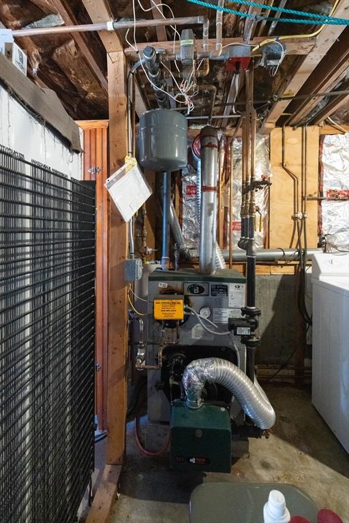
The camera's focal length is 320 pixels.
The span of the wooden beam @ (116,265) along its longest direction is 1.95 m.
A gripper closing on the gray electrical box @ (187,47) needs an opening of about 0.06 m.
Of the copper pipe @ (247,148) and the wooden beam @ (116,265), nearest the camera position is the wooden beam.
